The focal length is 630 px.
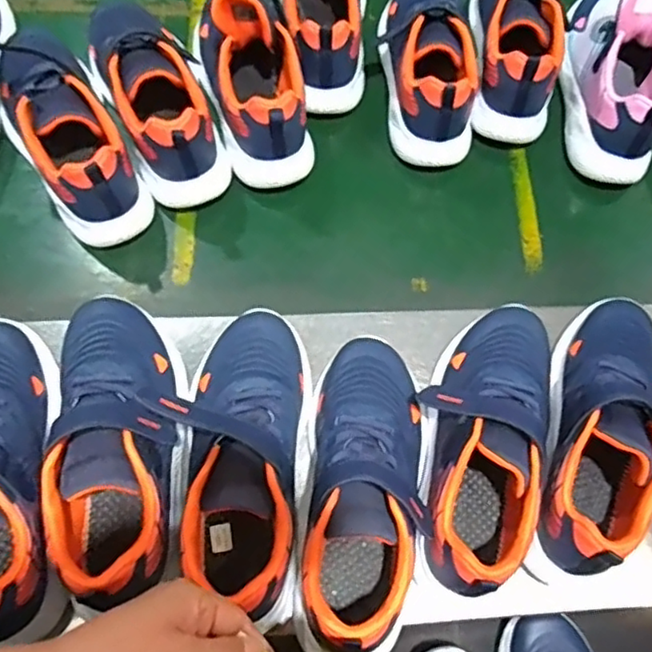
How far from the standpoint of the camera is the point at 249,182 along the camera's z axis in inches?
25.76

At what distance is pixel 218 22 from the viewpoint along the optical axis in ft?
2.028

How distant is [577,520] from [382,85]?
515 millimetres

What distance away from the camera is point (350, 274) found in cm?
65.1

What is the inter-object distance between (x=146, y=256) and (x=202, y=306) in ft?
0.253

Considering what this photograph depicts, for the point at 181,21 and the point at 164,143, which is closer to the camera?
the point at 164,143

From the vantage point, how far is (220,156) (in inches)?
25.92

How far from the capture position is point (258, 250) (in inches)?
25.07

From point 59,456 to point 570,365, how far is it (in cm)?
40.5

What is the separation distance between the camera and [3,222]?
0.649 meters

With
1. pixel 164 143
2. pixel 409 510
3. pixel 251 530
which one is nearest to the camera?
pixel 409 510

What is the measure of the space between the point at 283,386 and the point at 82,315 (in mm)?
174

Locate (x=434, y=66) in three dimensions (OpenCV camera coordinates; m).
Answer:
(0.109, -0.260, 0.642)

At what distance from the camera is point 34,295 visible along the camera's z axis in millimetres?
627

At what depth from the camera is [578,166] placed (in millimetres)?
675

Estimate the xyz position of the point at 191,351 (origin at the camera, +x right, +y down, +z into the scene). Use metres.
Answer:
(-0.116, 0.023, 0.552)

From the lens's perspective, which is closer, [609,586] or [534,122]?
[609,586]

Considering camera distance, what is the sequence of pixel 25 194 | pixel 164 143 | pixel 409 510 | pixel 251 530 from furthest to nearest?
1. pixel 25 194
2. pixel 164 143
3. pixel 251 530
4. pixel 409 510

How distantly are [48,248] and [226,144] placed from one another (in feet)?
0.665

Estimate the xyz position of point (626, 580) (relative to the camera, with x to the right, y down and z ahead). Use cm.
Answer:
(25.1, 21.2, 50.3)

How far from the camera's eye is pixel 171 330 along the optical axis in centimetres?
55.8

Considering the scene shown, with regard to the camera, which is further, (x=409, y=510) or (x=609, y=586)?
(x=609, y=586)

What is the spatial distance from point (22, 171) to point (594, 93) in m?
0.587
